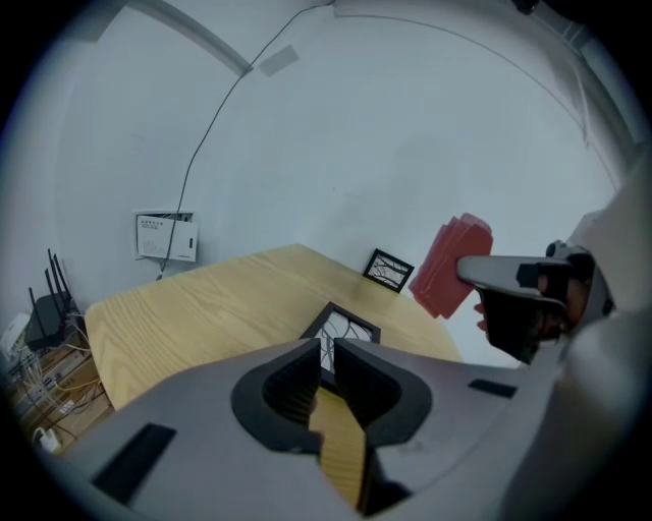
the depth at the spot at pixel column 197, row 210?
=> 25.1 in or so.
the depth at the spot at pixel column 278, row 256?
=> 16.6 in or so.
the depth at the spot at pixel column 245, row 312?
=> 7.9 in or so.
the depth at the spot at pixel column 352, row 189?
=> 20.0 in or so.
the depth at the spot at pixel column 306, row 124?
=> 19.5 in or so.
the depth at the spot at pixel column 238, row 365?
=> 2.5 in or so.
